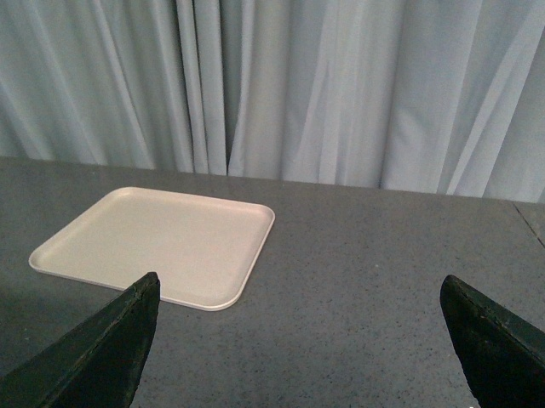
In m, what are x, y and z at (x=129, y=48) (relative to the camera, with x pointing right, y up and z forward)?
(-0.261, 0.290, 0.611)

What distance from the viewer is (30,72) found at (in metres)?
0.692

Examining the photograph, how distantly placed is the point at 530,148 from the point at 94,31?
0.761m

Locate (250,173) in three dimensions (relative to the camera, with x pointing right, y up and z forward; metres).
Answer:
(-0.046, 0.071, 0.704)

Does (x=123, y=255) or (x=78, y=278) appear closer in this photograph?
(x=78, y=278)

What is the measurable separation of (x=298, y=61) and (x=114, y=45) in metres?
0.329

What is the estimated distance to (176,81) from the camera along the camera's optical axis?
60.9 centimetres

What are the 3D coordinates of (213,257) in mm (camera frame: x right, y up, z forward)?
(-84, -71, 480)

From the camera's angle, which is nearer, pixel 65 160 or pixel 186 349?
pixel 186 349

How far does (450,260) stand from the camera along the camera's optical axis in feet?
1.547

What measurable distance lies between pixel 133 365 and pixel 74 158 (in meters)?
0.830

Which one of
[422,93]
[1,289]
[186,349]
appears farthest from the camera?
[422,93]

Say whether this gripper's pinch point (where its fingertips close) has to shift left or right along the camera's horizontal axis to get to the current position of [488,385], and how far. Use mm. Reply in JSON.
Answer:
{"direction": "right", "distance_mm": 44}

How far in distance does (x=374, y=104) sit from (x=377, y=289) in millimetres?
323

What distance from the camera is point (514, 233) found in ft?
1.728

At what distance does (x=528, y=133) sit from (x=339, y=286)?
0.392m

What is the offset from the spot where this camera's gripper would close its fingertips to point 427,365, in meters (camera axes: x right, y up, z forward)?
(0.147, -0.135, 0.235)

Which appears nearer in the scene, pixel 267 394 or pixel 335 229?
pixel 267 394

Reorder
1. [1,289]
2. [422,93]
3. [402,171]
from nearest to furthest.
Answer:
[1,289], [422,93], [402,171]

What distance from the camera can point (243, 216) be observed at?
573mm

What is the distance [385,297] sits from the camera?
41.3 cm

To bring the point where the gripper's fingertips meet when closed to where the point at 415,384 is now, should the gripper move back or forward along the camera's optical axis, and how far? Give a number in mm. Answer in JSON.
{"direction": "forward", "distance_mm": 219}

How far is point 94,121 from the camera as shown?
0.717 meters

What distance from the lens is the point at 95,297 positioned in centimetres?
41.9

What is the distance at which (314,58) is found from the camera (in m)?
0.508

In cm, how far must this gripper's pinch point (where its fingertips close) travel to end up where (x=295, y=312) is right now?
31.2
